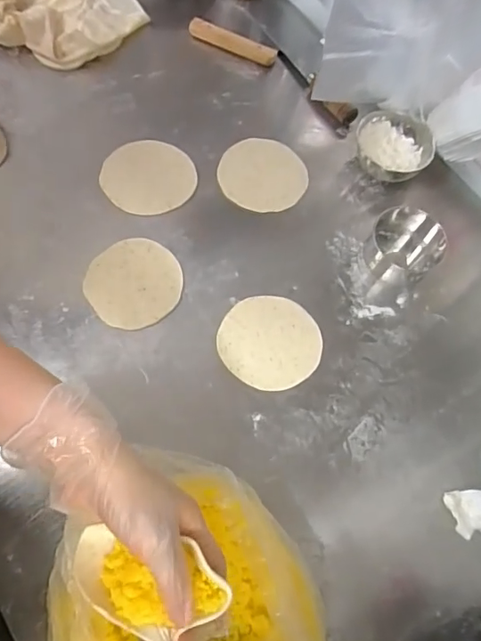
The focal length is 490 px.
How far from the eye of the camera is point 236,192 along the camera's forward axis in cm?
69.7

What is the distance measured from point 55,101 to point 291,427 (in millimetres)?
596

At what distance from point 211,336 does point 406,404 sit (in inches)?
9.94

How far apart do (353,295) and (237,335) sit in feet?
0.55

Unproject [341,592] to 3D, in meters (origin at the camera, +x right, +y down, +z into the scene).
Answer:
(0.107, 0.289, 0.523)

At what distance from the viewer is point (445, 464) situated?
1.880 ft

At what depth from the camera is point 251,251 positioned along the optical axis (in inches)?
26.23

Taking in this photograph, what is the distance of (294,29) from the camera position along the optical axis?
87.4 cm

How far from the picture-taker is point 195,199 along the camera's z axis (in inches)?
27.19

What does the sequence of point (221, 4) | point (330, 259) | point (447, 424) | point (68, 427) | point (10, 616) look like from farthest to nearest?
point (221, 4), point (330, 259), point (447, 424), point (10, 616), point (68, 427)

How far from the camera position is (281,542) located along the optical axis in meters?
0.48

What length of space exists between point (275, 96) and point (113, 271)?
40.1 cm

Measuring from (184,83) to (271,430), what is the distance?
55.1 cm

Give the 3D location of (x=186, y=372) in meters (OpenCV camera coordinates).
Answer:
(-0.066, 0.064, 0.602)

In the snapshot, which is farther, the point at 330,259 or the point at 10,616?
the point at 330,259

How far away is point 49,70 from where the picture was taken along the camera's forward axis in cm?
76.8

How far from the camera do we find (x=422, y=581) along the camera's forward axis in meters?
0.53

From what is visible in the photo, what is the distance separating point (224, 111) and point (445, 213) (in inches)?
14.50

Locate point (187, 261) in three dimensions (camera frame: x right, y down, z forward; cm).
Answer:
(-7.0, -7.8, 65.4)

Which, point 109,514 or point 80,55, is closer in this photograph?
point 109,514

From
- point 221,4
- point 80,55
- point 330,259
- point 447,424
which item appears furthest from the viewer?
point 221,4

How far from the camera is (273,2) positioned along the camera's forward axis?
2.819 ft

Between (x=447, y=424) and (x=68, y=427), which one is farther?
(x=447, y=424)
